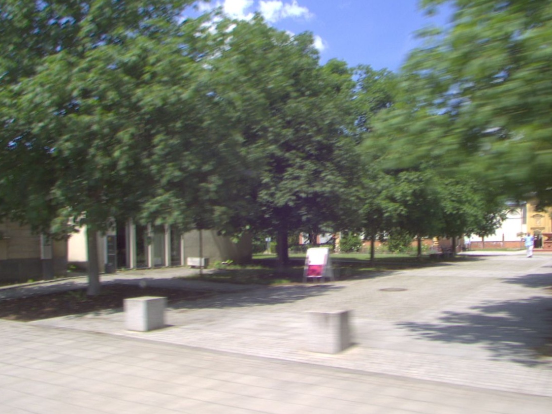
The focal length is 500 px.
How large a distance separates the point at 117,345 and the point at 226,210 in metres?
5.83

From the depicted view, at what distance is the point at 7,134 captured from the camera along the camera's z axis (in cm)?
1054

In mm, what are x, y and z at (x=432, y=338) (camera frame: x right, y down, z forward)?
(2201, 1770, 6788)

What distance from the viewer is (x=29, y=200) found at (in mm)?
11623

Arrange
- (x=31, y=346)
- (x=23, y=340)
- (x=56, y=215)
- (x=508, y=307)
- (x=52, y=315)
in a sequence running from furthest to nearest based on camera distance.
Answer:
(x=56, y=215) > (x=52, y=315) > (x=508, y=307) > (x=23, y=340) > (x=31, y=346)

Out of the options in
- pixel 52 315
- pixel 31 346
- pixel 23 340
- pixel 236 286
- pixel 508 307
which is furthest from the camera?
pixel 236 286

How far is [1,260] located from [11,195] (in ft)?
25.0

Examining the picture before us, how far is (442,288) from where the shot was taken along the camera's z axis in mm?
13205

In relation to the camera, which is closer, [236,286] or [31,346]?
[31,346]

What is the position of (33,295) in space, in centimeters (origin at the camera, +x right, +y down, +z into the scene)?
(-675, 240, 1406)

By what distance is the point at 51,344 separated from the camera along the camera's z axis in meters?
7.31

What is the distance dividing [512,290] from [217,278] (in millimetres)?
10522

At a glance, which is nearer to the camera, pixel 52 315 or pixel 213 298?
pixel 52 315

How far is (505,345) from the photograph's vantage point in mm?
6300

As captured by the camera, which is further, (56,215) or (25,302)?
(25,302)

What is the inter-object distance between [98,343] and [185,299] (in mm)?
5359

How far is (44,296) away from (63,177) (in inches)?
190

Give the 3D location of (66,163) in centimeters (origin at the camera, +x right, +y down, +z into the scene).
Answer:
(-440, -87, 1084)

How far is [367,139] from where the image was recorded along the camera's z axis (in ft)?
23.2

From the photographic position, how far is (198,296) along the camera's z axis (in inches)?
531

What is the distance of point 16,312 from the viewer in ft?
35.9

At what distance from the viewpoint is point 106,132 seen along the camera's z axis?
9.67m

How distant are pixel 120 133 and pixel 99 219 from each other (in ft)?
5.50
